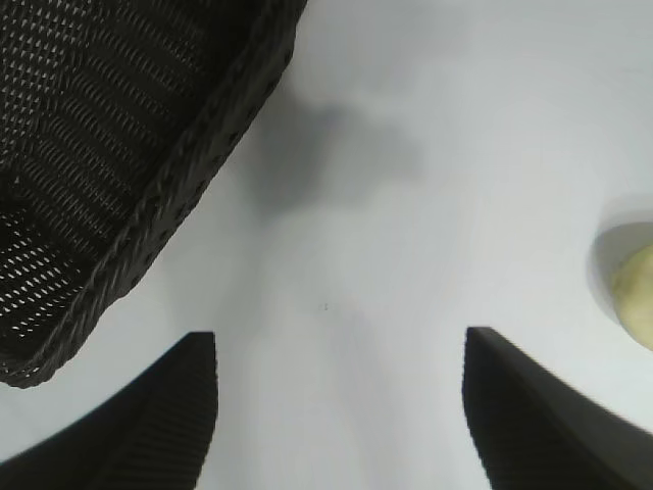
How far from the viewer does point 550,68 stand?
29.5cm

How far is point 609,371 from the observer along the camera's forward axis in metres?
0.29

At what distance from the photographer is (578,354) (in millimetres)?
292

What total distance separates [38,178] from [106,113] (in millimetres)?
66

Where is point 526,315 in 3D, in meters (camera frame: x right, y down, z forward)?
(0.111, 0.047, 0.298)

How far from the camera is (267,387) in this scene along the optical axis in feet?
1.09

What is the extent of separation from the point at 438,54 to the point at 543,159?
86 mm

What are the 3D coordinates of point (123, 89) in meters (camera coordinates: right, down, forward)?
(-0.134, -0.094, 0.342)

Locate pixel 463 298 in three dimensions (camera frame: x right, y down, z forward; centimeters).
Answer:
(7.8, 3.8, 30.6)

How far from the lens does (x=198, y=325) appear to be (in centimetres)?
34.3

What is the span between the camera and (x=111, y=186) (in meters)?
0.35

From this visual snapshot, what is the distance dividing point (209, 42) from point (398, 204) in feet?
0.51

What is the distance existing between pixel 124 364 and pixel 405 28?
282mm

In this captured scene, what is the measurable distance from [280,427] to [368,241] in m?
0.13

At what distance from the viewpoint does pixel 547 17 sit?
0.29 m

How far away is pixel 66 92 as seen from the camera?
0.35 m

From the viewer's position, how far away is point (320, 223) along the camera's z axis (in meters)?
0.33

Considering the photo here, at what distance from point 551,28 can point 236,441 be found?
0.31 meters
